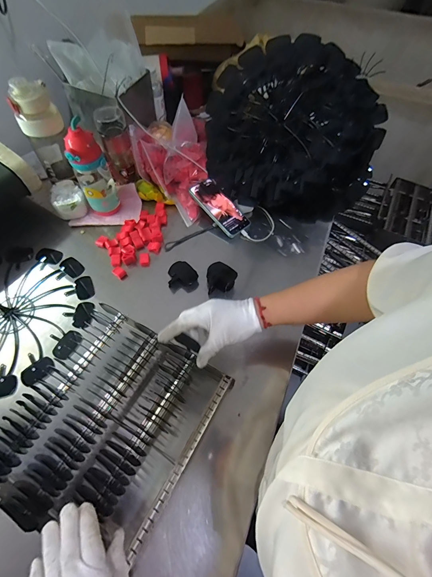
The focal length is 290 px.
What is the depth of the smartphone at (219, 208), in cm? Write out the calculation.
Edges: (197, 183), (241, 232)
True size across the view ~ 16.1 cm
Size in the image = sqrt((241 - 197)**2 + (232 - 183)**2) = 66 px
Distance = focal length * true size / size in the image = 290 * 16.1 / 66 = 70.7 cm
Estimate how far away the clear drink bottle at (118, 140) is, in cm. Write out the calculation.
Edges: (105, 106), (128, 183)
True size across the view ~ 19.1 cm
Size in the image = sqrt((128 - 105)**2 + (183 - 106)**2) = 80 px
Distance = focal length * true size / size in the image = 290 * 19.1 / 80 = 69.2 cm
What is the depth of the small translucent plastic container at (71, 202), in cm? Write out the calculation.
Edges: (69, 179), (69, 220)
True size across the view ~ 10.2 cm
Size in the image = 220 - 179 = 41 px
Distance = focal length * true size / size in the image = 290 * 10.2 / 41 = 72.1 cm
